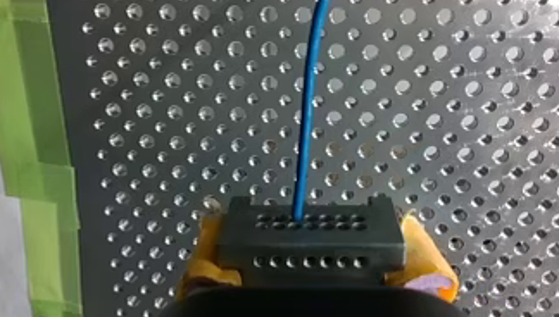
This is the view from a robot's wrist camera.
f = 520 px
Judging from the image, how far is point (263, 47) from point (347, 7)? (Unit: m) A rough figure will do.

About 0.05 m apart.

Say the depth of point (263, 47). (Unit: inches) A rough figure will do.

Approximately 12 in.

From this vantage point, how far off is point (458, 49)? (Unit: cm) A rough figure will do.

The camera is 29 cm from point (458, 49).

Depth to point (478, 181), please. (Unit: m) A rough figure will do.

It's roughly 0.31 m from the lens.

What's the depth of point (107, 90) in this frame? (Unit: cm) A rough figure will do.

It's roughly 33 cm from the lens.

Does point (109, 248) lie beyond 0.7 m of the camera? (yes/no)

no

